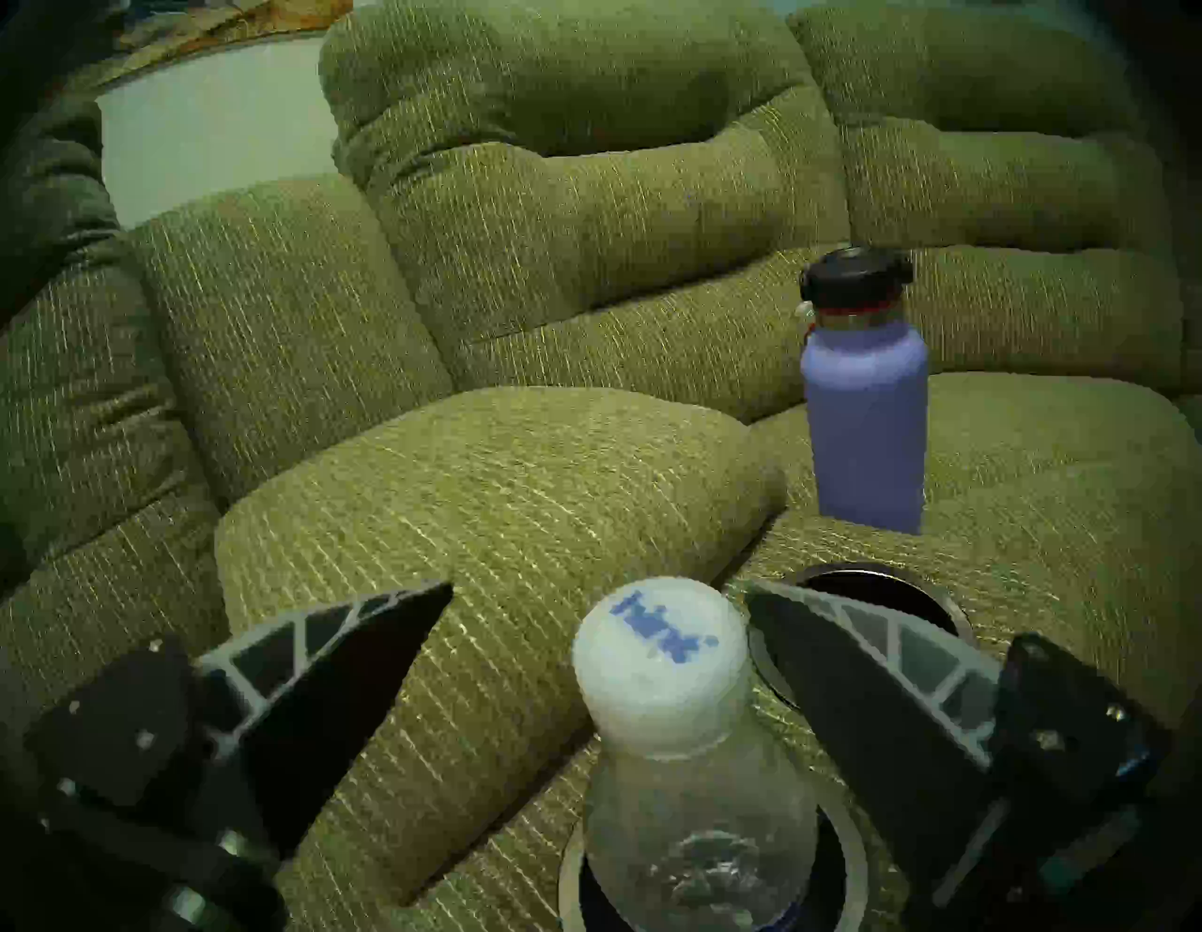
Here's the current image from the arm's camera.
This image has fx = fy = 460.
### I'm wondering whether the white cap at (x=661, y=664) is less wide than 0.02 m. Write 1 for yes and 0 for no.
0

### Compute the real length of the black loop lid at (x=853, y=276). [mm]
58 mm.

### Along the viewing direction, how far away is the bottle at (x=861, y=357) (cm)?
23.4 cm.

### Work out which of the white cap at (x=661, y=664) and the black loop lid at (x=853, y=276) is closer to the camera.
The white cap.

